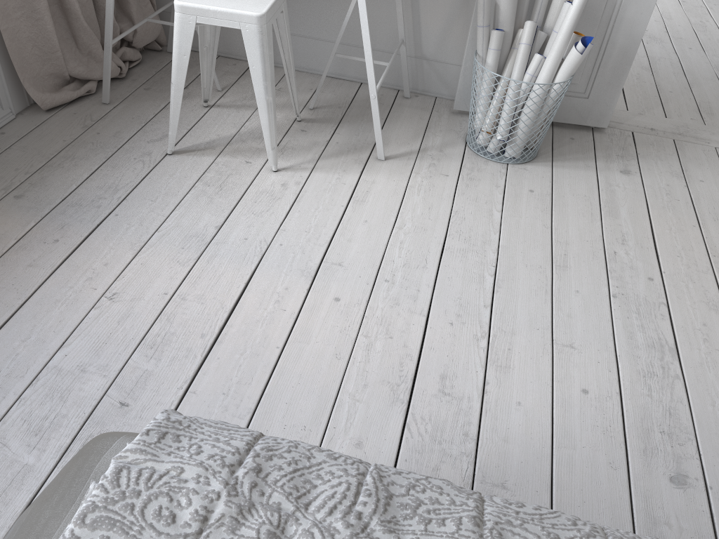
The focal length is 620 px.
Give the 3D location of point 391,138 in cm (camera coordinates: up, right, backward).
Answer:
(51, 13, -249)

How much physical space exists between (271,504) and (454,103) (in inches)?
89.0

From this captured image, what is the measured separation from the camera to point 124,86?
2615 millimetres

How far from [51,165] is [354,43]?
4.49 feet

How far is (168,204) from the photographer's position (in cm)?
203

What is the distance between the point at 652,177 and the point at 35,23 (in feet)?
7.80

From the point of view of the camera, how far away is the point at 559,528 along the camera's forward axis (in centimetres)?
70

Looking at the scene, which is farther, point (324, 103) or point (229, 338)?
point (324, 103)

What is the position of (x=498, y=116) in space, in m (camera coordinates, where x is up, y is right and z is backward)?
(0.58, 0.53, -2.37)

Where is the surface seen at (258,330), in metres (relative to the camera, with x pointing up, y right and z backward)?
(-0.17, -0.27, -1.65)

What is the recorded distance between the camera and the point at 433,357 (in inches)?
64.4

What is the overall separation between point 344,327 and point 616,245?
39.8 inches

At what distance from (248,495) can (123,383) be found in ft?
3.00

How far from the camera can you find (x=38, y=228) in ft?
6.16

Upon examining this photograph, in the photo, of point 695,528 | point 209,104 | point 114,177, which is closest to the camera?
point 695,528

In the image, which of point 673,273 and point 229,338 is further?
point 673,273

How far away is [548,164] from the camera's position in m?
2.45

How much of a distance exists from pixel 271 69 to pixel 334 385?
1.10m

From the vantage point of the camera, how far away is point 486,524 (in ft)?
2.25

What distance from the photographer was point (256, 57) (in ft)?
6.58

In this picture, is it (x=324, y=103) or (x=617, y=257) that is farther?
(x=324, y=103)

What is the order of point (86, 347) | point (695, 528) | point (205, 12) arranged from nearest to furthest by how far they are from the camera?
1. point (695, 528)
2. point (86, 347)
3. point (205, 12)

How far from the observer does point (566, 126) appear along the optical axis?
2709mm
